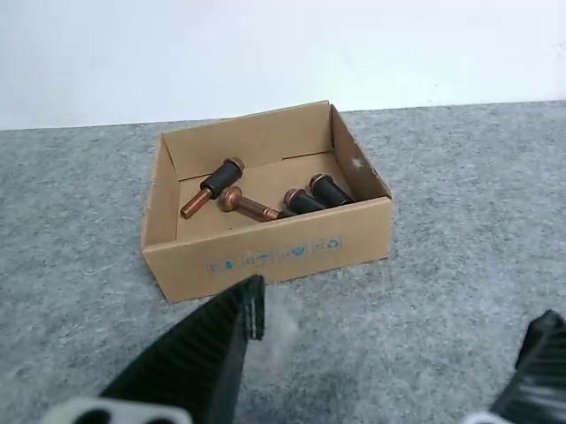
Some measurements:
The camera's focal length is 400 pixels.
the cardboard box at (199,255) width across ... 0.153 m
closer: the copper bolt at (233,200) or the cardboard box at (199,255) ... the cardboard box
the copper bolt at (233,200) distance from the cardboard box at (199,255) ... 0.089 m
